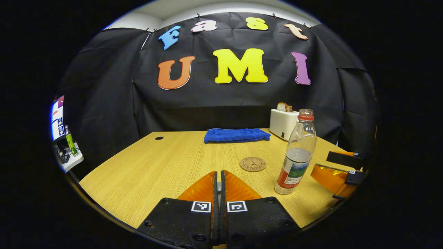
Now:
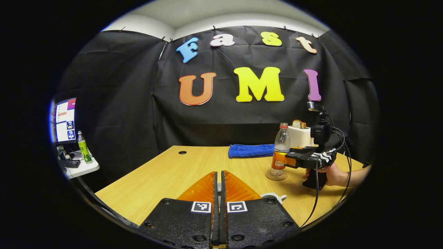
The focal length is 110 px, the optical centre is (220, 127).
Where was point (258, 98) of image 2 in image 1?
[238, 79]
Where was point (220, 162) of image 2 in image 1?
[194, 148]
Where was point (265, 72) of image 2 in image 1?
[247, 53]
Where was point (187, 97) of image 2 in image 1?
[165, 82]
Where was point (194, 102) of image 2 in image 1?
[172, 86]
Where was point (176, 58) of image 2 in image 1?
[157, 46]
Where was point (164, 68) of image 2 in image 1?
[145, 57]
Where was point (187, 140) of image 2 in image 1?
[165, 125]
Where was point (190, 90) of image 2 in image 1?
[168, 75]
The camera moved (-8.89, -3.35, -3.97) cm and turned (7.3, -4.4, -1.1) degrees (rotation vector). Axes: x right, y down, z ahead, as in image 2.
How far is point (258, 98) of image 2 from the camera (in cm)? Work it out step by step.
Match in image 1: (238, 79)
Lens distortion: too large to triangulate
Depth ≈ 70.7 cm
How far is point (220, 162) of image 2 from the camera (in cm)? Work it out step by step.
Match in image 1: (194, 148)
Lens distortion: too large to triangulate
Depth ≈ 52.1 cm
